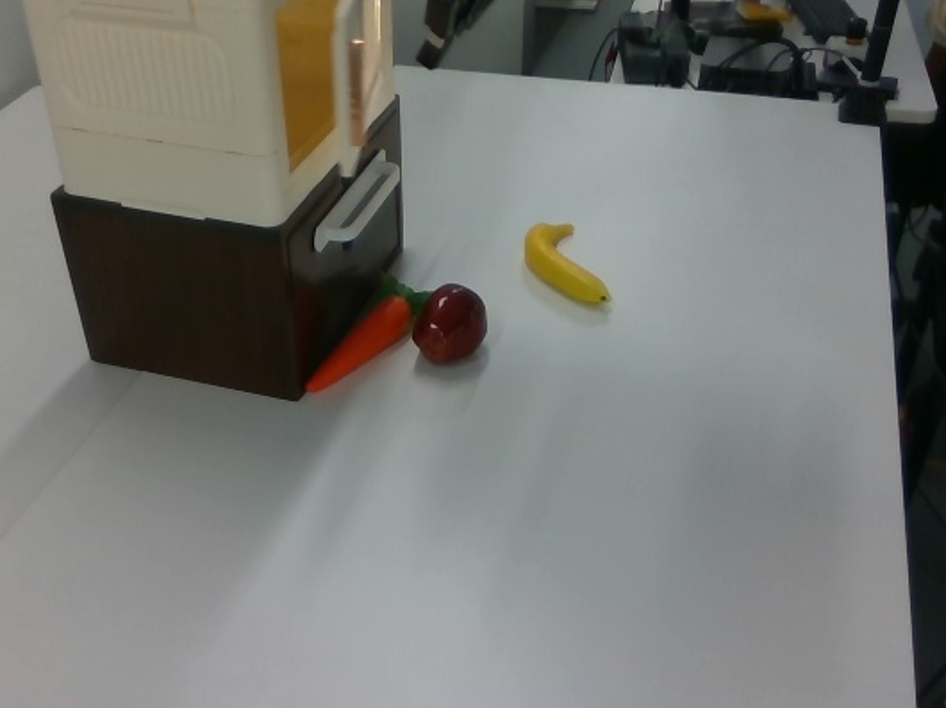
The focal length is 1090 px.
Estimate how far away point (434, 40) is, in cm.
106.3
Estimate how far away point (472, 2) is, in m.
1.02
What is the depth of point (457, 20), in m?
1.04
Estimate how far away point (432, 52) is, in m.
1.07
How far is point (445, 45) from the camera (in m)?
1.06
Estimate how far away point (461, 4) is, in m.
1.02
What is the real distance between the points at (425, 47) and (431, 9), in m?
0.06
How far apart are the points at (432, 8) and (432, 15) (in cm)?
2.0
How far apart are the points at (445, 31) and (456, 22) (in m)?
0.02
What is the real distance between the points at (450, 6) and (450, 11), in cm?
1.0
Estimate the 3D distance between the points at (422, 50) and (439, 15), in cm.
6.3
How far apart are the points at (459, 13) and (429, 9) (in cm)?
3.4
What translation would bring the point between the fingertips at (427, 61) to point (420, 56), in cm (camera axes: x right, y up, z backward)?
-0.7, 0.2, 1.3
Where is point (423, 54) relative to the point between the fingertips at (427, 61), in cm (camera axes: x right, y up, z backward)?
-0.4, 0.2, 1.7
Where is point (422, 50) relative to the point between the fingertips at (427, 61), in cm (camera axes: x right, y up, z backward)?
-0.6, 0.6, 1.8
